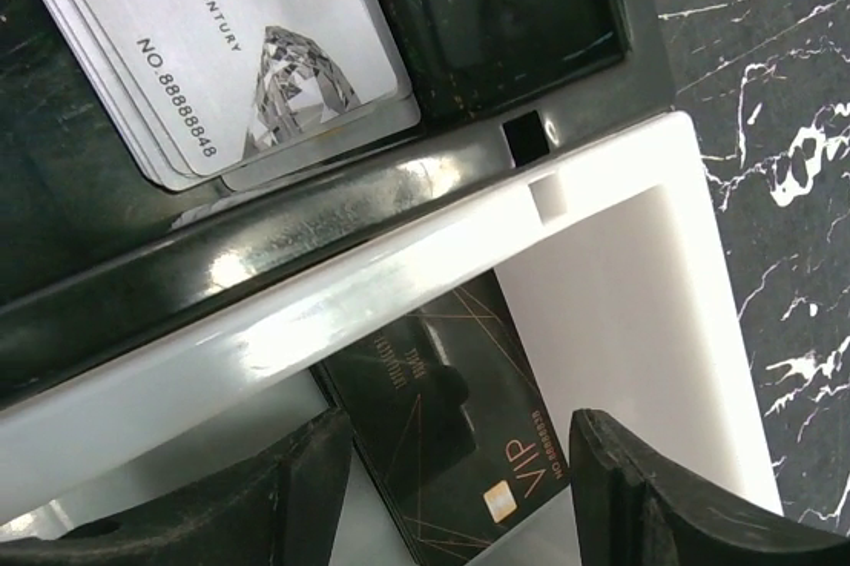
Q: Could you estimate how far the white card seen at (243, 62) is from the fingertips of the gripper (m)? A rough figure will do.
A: 0.09
